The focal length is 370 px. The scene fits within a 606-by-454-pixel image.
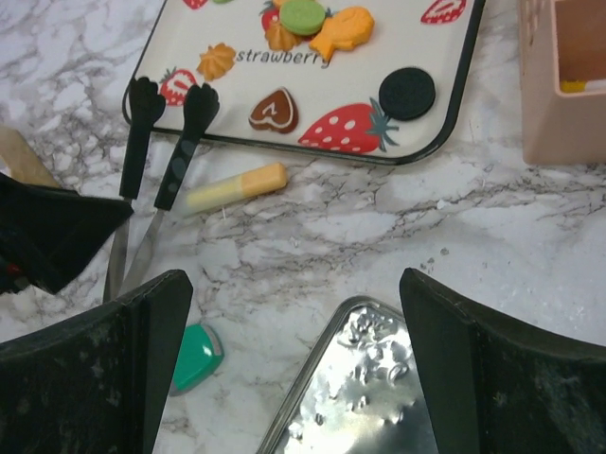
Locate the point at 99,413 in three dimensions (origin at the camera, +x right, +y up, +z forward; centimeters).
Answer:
(-4.8, -4.3, 8.6)

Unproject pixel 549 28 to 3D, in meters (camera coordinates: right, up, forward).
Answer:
(0.137, 0.113, 0.205)

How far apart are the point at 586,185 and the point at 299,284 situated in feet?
0.723

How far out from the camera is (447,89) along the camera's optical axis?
301 mm

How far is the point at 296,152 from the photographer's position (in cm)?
34.0

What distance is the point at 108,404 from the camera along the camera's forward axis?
8.9 cm

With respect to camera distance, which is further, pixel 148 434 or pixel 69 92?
pixel 69 92

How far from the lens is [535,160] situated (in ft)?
0.861

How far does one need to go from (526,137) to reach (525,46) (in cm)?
7.0

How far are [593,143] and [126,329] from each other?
0.906 ft

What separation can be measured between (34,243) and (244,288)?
15.6 centimetres

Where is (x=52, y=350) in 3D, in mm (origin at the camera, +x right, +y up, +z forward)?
(-49, -24, 71)

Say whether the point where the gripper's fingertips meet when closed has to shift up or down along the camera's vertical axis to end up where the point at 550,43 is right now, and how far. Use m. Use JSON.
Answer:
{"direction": "up", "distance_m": 0.123}

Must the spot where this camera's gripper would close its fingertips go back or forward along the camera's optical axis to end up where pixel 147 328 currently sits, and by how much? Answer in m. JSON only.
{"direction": "back", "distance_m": 0.039}

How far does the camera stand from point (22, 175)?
1.288ft

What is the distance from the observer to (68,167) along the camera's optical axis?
44.3cm

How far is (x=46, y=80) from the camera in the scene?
50.7 cm

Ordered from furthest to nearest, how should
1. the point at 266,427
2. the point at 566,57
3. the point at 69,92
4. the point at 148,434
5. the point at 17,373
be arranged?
1. the point at 69,92
2. the point at 266,427
3. the point at 566,57
4. the point at 148,434
5. the point at 17,373

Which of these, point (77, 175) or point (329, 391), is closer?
point (329, 391)

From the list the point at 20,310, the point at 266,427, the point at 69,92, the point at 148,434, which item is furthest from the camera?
the point at 69,92

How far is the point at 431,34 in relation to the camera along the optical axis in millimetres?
322

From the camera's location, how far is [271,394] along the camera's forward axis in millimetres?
291

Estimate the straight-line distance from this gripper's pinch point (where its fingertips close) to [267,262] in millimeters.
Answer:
175

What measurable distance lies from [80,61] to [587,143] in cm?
57.4

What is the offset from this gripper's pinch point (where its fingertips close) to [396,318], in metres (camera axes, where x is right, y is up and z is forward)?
(0.072, -0.046, 0.124)

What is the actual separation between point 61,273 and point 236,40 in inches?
11.66

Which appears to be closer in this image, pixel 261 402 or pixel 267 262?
pixel 261 402
